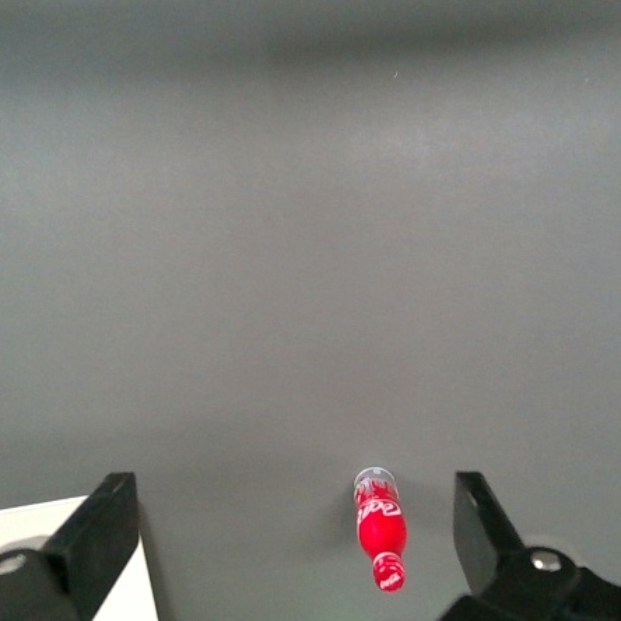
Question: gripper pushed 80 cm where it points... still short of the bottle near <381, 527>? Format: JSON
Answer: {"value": false}

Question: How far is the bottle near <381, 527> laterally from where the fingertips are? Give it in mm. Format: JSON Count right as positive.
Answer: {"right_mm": 67}

